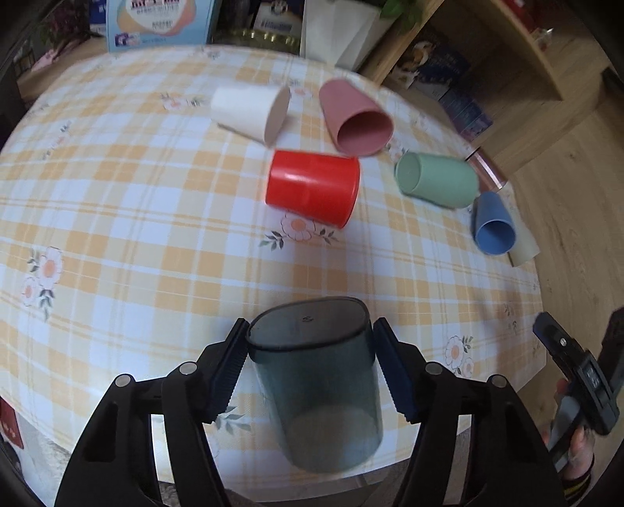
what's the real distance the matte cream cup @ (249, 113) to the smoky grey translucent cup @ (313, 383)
I get 21.3 centimeters.
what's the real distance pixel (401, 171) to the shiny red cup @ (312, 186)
I get 16.4 centimeters.
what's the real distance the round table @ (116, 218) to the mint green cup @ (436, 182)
I get 33.3 centimeters.
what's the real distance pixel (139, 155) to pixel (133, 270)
I get 11.9 centimeters.
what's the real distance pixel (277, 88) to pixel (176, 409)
I get 23.7 centimeters.
